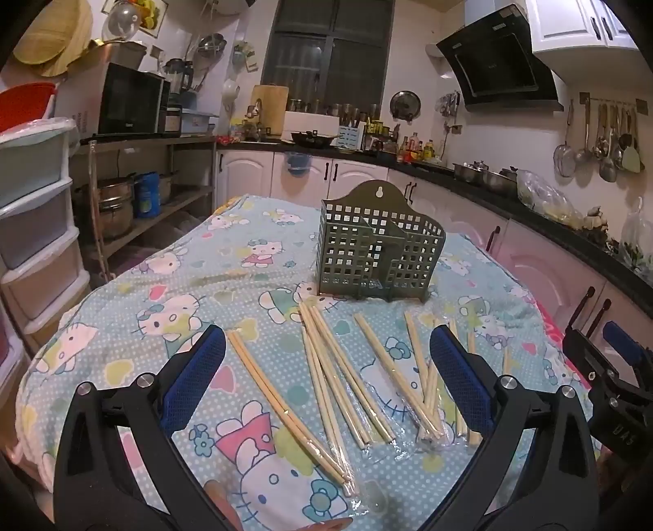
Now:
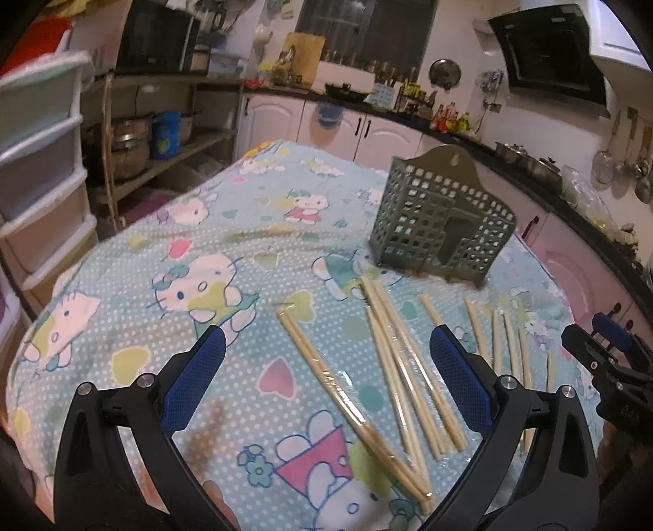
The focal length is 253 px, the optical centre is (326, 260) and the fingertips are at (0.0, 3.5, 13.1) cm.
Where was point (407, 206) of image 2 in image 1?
[334, 240]
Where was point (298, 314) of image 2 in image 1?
[244, 335]
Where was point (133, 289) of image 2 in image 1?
[122, 321]
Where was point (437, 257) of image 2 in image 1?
[373, 280]
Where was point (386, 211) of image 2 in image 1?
[319, 247]
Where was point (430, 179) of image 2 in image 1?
[359, 213]
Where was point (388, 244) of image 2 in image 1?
[323, 275]
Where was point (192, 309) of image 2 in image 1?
[165, 333]
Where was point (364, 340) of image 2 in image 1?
[297, 352]
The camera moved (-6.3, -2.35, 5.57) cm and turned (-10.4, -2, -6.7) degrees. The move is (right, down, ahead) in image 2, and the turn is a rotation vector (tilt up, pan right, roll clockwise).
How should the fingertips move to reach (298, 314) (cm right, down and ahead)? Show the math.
Same point in image 1: (244, 335)
Lens distortion: too large to triangulate
Depth ≈ 21.6 cm
Right of the camera = (x - centre x) * depth / focal length = (298 - 326) * 21.6 / 253 = -2.4 cm
Down from the camera = (y - centre y) * depth / focal length = (314 - 260) * 21.6 / 253 = 4.6 cm
From the fingertips = (right, down, depth) - fingertips = (-2.4, 4.6, 21.6) - (0.0, 3.5, 13.1) = (-2.4, 1.1, 8.5) cm
Is that point where the fingertips would close? no
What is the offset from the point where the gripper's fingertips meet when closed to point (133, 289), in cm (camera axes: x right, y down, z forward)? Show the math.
Same point in image 1: (122, 321)
Lens distortion: too large to triangulate
Depth ≈ 17.8 cm
Right of the camera ≈ -17.4 cm
Down from the camera ≈ 2.6 cm
From the fingertips = (right, down, depth) - fingertips = (-17.4, 2.6, 17.8) - (0.0, 3.5, 13.1) = (-17.4, -0.9, 4.7) cm
Is that point where the fingertips would close? no
